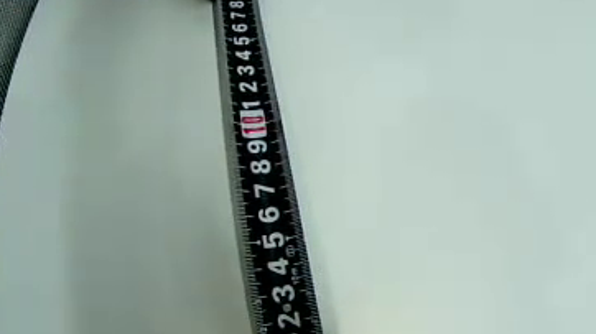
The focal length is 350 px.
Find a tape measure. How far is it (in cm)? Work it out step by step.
Pixel: (280, 287)
Endpoints: (233, 187), (290, 176)
Apparent size = √((290 - 233)² + (187 - 176)²) = 58 px
Physical size ≈ 2.2 cm
Depth = focal length · physical size / apparent size = 350 · 2.2 / 58 = 13.3 cm
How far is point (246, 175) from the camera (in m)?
0.134
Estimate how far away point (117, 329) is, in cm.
13.1
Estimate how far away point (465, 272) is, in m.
0.133
